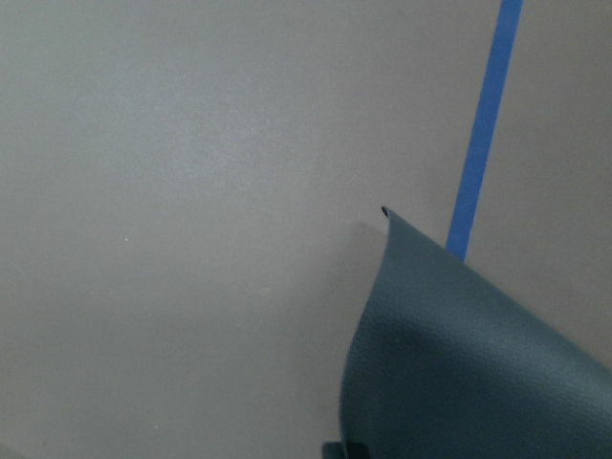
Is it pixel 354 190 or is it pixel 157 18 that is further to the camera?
pixel 157 18

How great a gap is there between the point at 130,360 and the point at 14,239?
0.369 ft

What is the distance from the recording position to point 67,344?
0.264 m

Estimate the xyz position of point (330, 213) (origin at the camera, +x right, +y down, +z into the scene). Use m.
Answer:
(0.013, -0.007, 0.230)

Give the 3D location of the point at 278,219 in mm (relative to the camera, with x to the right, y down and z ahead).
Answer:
(-15, -5, 237)

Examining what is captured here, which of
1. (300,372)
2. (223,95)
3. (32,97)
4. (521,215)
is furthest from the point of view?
(32,97)

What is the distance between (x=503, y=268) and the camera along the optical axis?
0.206m

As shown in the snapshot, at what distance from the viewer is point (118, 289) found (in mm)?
259

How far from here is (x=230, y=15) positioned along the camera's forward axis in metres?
0.256

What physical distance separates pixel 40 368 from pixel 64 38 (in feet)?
0.687

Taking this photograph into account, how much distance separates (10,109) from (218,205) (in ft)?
0.547

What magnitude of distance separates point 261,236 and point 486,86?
13.6cm

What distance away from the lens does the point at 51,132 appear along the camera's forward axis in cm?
28.1

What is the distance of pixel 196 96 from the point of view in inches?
10.12

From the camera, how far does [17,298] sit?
275mm

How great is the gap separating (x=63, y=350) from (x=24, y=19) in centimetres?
22.1

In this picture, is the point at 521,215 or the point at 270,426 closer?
the point at 521,215

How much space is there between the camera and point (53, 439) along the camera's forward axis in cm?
26.0

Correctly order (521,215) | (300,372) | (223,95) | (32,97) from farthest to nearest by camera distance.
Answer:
1. (32,97)
2. (223,95)
3. (300,372)
4. (521,215)

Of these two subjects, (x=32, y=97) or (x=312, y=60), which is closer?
(x=312, y=60)

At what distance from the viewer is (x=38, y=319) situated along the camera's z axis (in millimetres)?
270

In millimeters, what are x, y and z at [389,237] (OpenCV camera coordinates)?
(41, 5, 219)

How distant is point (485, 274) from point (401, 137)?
7.9 cm
